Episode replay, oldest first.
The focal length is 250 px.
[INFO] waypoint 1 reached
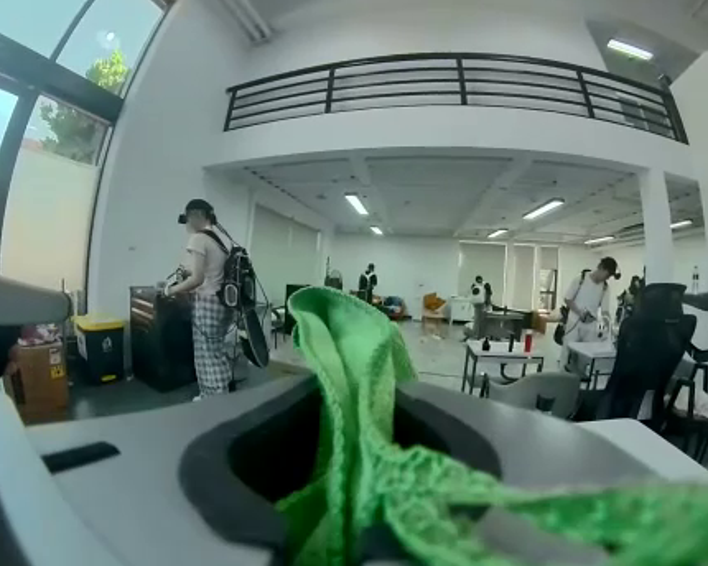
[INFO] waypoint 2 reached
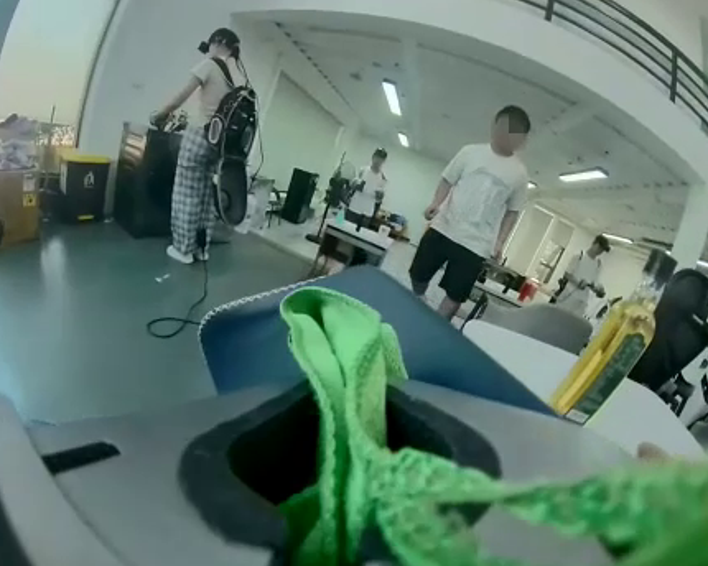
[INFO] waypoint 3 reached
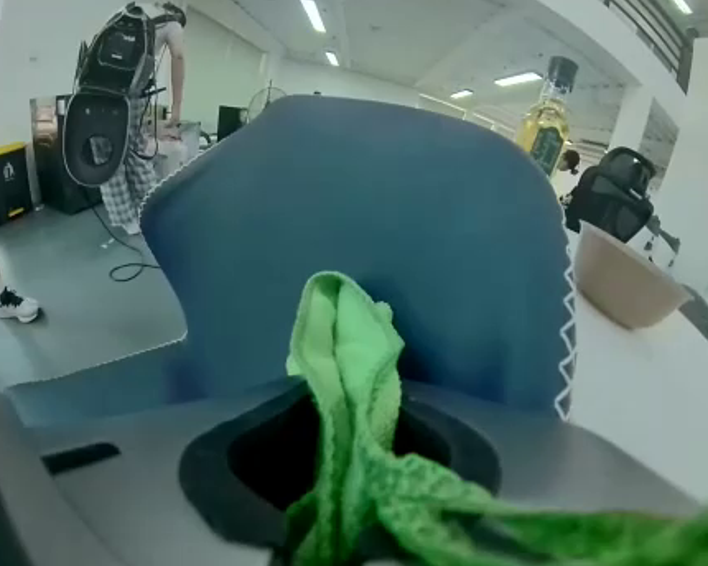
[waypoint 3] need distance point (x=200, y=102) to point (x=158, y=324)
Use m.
Roughly 4.1m.
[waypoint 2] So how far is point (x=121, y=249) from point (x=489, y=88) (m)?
Roughly 3.9m.
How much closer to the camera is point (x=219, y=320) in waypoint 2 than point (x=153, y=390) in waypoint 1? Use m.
1.3m.
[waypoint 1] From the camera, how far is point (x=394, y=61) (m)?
Roughly 2.1m.
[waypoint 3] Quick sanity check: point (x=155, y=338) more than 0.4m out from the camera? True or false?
True.
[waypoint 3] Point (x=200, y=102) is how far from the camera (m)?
Roughly 2.9m.
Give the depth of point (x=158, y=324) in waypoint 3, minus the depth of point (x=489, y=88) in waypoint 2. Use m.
-1.4m.
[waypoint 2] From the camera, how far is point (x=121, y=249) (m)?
Roughly 1.3m.
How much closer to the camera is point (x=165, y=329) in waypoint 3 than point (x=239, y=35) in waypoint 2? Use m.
1.0m.
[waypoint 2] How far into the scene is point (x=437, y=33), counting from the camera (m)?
Roughly 1.4m.
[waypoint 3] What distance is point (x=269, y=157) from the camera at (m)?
Roughly 0.2m.
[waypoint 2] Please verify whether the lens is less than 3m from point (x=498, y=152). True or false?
True.
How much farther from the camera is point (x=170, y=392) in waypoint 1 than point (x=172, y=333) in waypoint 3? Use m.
0.9m.
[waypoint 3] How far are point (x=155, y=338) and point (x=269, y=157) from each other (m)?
Roughly 0.9m.
